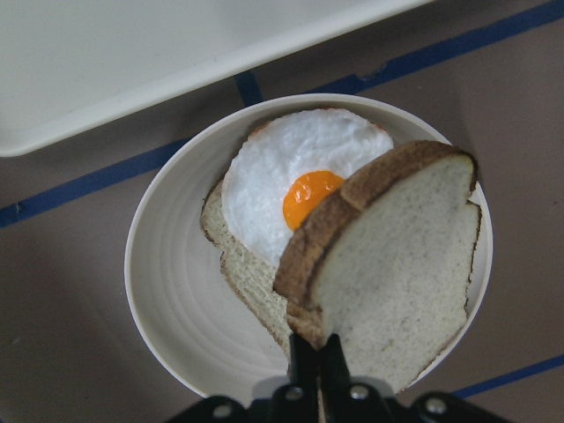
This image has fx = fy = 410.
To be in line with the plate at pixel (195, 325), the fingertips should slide 7 cm to the left.
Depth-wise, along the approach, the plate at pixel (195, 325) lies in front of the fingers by 8 cm.
